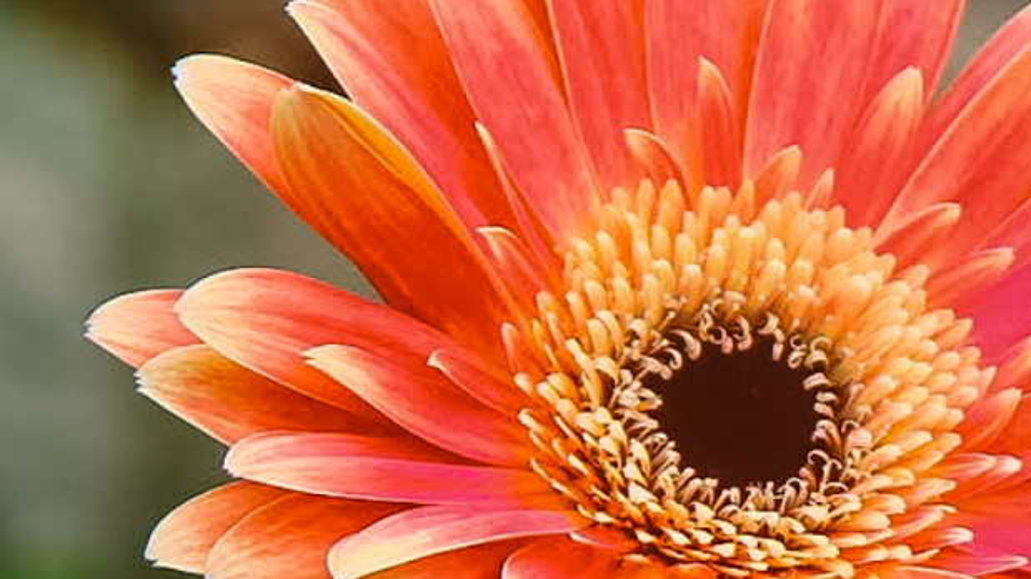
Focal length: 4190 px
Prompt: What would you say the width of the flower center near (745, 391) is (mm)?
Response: 36 mm.

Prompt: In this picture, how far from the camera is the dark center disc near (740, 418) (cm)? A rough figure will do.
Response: 33 cm.

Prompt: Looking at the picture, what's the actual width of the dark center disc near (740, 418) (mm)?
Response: 12 mm.

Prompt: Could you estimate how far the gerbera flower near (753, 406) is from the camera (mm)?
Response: 334 mm.

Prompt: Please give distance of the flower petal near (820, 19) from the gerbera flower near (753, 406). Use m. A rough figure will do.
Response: 0.03 m.

